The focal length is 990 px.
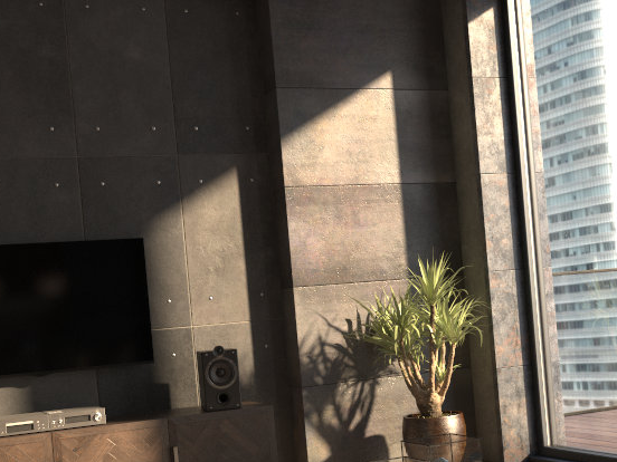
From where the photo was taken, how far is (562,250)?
19.2 ft

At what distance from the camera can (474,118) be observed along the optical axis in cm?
614

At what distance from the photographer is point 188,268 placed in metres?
5.85

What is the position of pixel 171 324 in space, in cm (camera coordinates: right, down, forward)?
(-80, 55, 577)

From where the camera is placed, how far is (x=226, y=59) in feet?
20.0

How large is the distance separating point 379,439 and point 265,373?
817mm

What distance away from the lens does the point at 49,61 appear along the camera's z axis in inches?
223

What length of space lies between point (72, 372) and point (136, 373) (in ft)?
1.21

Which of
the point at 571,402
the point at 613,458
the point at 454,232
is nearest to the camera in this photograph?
the point at 613,458

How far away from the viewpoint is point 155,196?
583cm

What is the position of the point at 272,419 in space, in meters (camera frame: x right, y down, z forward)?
(-0.20, 1.04, 5.40)

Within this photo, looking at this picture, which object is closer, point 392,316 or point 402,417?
point 392,316

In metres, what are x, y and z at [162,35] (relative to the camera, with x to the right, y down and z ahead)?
(-0.86, -1.15, 5.96)

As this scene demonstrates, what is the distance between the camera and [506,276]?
6101 millimetres

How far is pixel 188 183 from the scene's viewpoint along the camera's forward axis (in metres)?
5.91

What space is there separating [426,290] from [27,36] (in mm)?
2638

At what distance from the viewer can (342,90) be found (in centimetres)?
616

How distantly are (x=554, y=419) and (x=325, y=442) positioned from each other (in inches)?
55.8

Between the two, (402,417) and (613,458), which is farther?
(402,417)

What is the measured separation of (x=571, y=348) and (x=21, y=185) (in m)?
3.30

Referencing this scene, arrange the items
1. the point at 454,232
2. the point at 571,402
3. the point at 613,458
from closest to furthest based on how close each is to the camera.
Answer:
1. the point at 613,458
2. the point at 571,402
3. the point at 454,232

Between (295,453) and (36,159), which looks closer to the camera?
(36,159)

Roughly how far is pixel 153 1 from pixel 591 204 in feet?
9.19
